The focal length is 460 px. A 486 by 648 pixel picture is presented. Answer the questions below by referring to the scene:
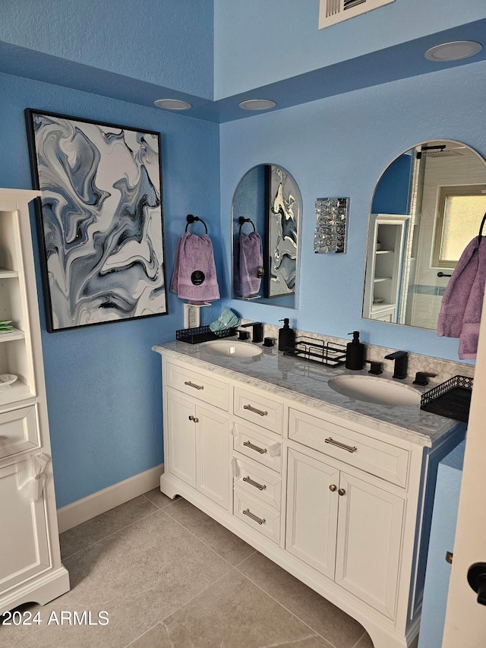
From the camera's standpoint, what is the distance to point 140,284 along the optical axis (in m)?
2.60

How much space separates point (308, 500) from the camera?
1978 mm

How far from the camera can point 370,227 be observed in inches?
86.9

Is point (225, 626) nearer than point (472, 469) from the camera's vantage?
No

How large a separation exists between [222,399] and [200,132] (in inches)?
63.8

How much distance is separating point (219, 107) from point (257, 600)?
2.47m

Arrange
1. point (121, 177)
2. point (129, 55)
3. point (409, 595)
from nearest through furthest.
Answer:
point (409, 595)
point (129, 55)
point (121, 177)

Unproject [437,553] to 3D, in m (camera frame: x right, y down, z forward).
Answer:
(0.65, 0.77, 1.52)

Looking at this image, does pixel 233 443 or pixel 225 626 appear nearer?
pixel 225 626

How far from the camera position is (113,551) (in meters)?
2.35

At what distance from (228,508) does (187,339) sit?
38.6 inches

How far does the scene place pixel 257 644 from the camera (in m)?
1.83

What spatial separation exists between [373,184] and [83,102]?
1474mm

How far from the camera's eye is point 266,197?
266cm

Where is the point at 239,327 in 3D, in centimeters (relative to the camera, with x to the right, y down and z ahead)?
(-2, 2, 288)

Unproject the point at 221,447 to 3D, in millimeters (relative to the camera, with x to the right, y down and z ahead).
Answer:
(-112, 642, 2365)

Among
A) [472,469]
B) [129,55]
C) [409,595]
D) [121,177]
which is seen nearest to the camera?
[472,469]

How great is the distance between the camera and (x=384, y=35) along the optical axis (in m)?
1.67

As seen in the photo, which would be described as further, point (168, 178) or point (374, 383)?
point (168, 178)

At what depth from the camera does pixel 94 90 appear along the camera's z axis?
2.24 m

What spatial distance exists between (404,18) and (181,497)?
8.62 ft

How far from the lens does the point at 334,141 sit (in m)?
2.29

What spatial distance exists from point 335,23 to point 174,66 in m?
0.78
